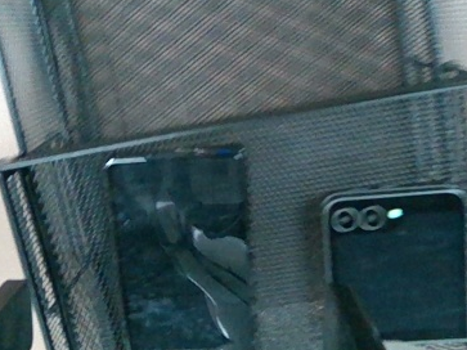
Question: Compute the lateral displacement of the basket located at (250, 126) from the center of the fingertips. Roughly is fine. Answer in a sentence.
Answer: My estimate is 0.03 meters to the right.

Question: Could you estimate how far the long slim black phone located at (182, 242) is from the camera? Roughly is fine. Tell me briefly.
Answer: Roughly 0.27 meters from the viewpoint.

Question: Where does the small squarish black phone located at (395, 259) sit laterally compared with the fingertips? Roughly is fine. Tell me briefly.
Answer: Should be 0.10 meters to the right.

Question: Determine the axial distance between the fingertips and the basket located at (250, 126). Roughly is fine. Tell me briefly.
Answer: 0.08 meters ahead.

